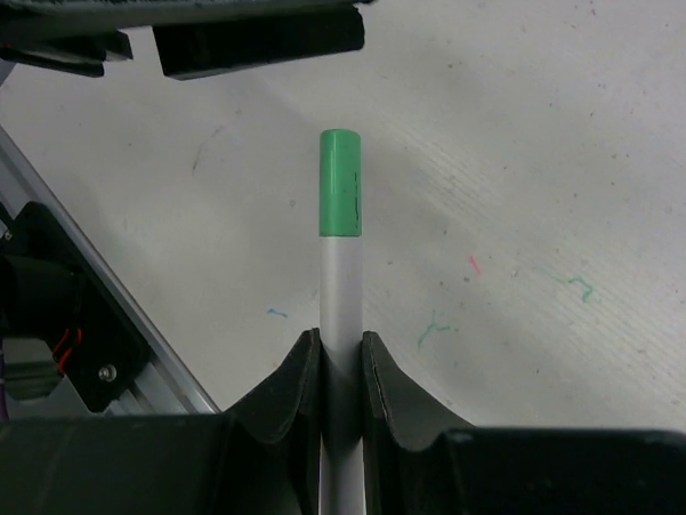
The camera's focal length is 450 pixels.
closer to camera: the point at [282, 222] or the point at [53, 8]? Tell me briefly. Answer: The point at [53, 8] is nearer.
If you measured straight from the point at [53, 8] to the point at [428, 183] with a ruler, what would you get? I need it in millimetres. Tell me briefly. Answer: They're about 239 mm apart.
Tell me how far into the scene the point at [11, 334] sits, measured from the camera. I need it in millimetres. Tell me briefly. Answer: Somewhere near 320 mm.
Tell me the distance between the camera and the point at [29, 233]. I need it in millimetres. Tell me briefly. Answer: I'd estimate 400 mm.
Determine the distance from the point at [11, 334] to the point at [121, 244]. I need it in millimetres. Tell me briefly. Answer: My estimate is 102 mm.
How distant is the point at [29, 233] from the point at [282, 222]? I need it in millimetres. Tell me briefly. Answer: Approximately 248 mm.
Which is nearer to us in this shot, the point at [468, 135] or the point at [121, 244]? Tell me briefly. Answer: The point at [468, 135], I think.
